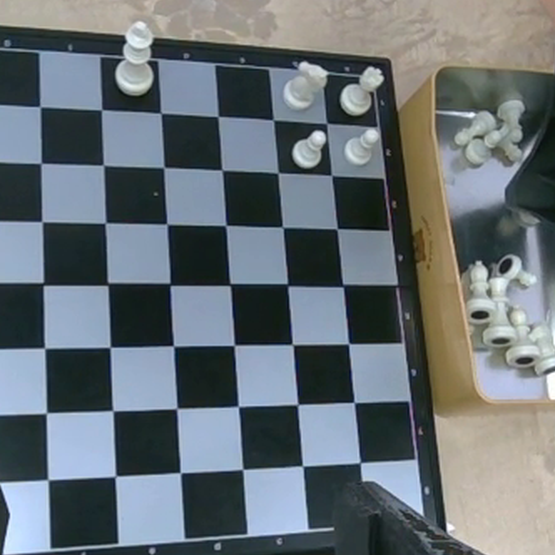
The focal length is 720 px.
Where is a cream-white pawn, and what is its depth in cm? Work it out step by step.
Position in the image: (355, 97)
Endpoints: (344, 110), (382, 72)
Apparent span = sqrt((382 - 344)^2 + (110 - 72)^2) = 54 px
Actual span ≈ 2.9 cm
Depth = focal length * actual span / apparent span = 720 * 2.9 / 54 = 38.7 cm
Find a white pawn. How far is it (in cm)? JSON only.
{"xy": [360, 144], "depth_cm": 39.8}
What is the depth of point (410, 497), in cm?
37.5
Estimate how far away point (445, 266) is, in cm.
37.6
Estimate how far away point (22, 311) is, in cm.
34.8
